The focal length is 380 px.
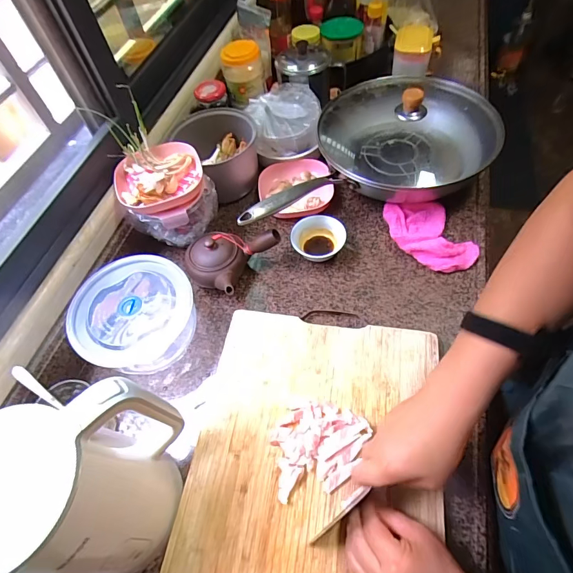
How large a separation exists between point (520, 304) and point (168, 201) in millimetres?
495

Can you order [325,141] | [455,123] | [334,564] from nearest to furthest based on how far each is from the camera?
[334,564], [455,123], [325,141]

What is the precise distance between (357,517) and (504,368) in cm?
22.8

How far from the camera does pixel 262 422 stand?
20.06 inches

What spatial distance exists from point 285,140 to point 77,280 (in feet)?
1.497

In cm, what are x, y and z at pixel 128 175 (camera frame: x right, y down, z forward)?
(-27.3, -19.2, 65.0)

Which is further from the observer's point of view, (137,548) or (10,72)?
(10,72)

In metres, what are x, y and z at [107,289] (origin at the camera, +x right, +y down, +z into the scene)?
(-0.270, 0.004, 0.571)

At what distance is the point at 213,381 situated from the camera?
21.99 inches

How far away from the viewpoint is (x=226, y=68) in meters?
0.840

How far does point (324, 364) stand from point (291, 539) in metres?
0.215

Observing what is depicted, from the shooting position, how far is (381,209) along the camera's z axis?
0.722 meters

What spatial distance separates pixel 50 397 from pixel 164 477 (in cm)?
18.6

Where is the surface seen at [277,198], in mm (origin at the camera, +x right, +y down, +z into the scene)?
(-15, -138, 594)

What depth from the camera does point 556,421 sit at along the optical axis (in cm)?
28.9

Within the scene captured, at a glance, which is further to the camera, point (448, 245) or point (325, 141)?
point (325, 141)

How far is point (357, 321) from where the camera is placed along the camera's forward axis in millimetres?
599

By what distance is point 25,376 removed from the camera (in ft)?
1.585

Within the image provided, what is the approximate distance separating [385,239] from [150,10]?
791 millimetres

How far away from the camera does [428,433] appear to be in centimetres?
36.3

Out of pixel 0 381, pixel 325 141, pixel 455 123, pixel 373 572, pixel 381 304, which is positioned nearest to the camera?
pixel 373 572

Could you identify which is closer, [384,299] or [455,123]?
[384,299]

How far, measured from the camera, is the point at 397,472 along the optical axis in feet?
1.197
